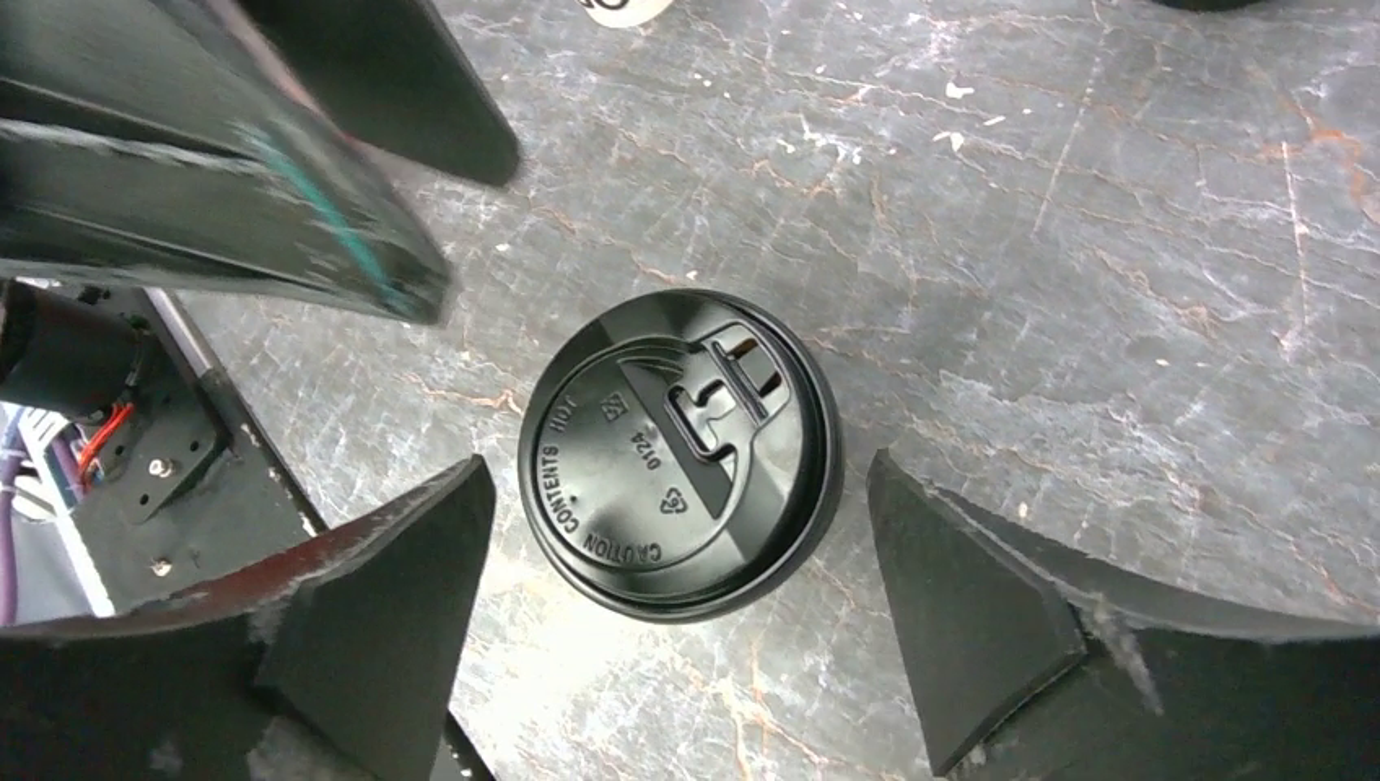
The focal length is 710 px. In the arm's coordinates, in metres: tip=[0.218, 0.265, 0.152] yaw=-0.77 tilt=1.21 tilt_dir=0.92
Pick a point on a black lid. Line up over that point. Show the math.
Black lid: at (677, 446)
Spot straight below the gripper: (711, 491)
Error right in the image ≈ -0.009 m
Error up in the image ≈ 0.012 m
Image right, in the arm's axes = (cos(yaw), sin(yaw)) = (cos(-0.77), sin(-0.77)) = (0.718, -0.696)
Image up, in the arm's axes = (-sin(yaw), cos(yaw)) = (0.696, 0.718)
Move = error right * image right + error up * image up = -0.009 * (0.718, -0.696) + 0.012 * (0.696, 0.718) = (0.002, 0.015) m
Goal = tip + move = (0.218, 0.265) + (0.002, 0.015) = (0.220, 0.280) m
Distance to move = sqrt(0.002^2 + 0.015^2) = 0.015 m
Lined up before the move (within 0.02 m)? 0.015 < 0.02, so yes
